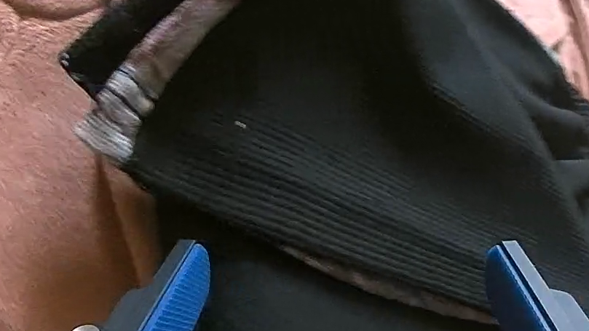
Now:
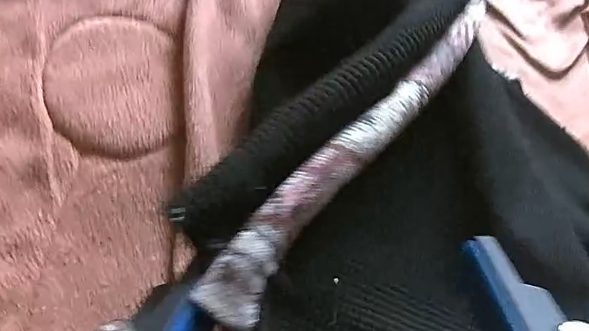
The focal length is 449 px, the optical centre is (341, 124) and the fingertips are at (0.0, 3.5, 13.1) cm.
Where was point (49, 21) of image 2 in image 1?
out of view
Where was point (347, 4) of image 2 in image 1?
out of view
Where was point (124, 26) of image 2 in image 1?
out of view
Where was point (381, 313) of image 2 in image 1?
[294, 161]
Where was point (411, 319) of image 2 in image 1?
[329, 170]
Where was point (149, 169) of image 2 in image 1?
[83, 26]
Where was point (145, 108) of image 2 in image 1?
out of view
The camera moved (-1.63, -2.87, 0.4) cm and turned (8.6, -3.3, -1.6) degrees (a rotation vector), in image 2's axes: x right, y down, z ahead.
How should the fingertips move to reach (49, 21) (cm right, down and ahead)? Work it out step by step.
In image 1: out of view, so can't triangulate
Depth ≈ 12.4 cm
Right of the camera ≈ -9.8 cm
Down from the camera ≈ -3.5 cm
Offset = (right, down, depth) - fingertips = (-9.8, -3.5, 12.4) - (0.0, 3.5, 13.1) = (-9.8, -7.0, -0.7) cm
If I closed now, would that point be between the fingertips? no
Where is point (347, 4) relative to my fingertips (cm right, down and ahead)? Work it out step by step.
In image 1: out of view, so can't triangulate
Depth ≈ 15.9 cm
Right of the camera ≈ 0.2 cm
Down from the camera ≈ -4.4 cm
Offset = (right, down, depth) - fingertips = (0.2, -4.4, 15.9) - (0.0, 3.5, 13.1) = (0.2, -7.9, 2.8) cm
If I closed now, would that point be between the fingertips? no
